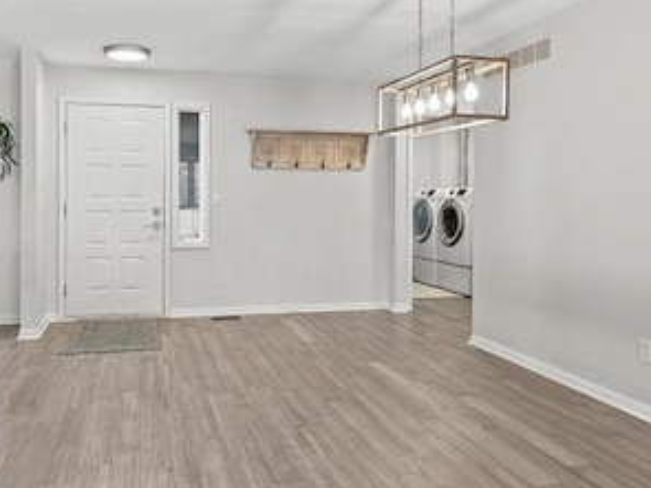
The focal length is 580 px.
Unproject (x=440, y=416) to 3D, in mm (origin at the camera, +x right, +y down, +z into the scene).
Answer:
(596, 914, 3328)

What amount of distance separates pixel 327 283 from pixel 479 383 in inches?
93.9

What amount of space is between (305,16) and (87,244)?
3059 millimetres

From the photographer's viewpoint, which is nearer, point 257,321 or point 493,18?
point 493,18

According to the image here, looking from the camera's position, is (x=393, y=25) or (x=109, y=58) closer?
(x=393, y=25)

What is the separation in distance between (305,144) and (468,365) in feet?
8.84

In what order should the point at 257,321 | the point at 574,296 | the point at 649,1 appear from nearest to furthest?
1. the point at 649,1
2. the point at 574,296
3. the point at 257,321

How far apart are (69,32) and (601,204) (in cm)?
380

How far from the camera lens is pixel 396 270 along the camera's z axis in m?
6.17

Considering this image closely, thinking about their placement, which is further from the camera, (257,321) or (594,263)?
(257,321)

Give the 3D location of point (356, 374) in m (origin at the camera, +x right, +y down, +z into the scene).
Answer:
(0.18, 0.85, 4.01)

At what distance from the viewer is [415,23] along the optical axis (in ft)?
13.2

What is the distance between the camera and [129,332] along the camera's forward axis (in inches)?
193

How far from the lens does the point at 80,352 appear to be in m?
4.30

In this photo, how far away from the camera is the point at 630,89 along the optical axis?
338cm

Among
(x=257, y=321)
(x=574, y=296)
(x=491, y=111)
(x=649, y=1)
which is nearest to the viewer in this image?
(x=649, y=1)

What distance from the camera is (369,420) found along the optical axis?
322cm

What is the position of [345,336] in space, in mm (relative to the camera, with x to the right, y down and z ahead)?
(134, 758, 5016)

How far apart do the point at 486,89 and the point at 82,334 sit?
3.87 metres

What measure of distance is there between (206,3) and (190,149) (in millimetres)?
2281

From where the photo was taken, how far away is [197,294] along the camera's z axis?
565 centimetres

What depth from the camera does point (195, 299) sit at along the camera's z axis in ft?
18.5

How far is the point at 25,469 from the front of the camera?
249 cm
